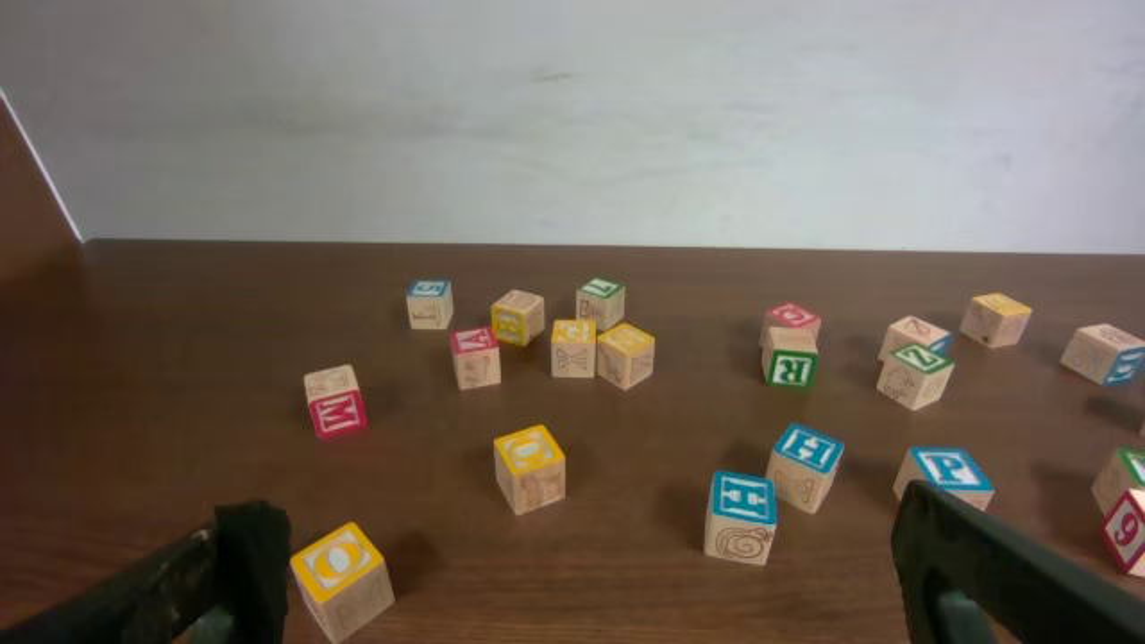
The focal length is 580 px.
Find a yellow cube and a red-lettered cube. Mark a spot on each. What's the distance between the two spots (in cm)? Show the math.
Yellow cube: pixel (526, 449), depth ≈ 31.0 cm
Red-lettered cube: pixel (335, 403), depth ≈ 35.4 cm
Offset across the image ≈ 12.2 cm
Depth offset = 35.4 - 31.0 = 4.4 cm
Total distance = √(offset across the image² + depth offset²) = √(12.2² + 4.4²) = 13.0 cm
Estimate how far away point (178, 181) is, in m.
0.60
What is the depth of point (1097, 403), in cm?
39.4
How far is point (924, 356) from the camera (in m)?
0.39
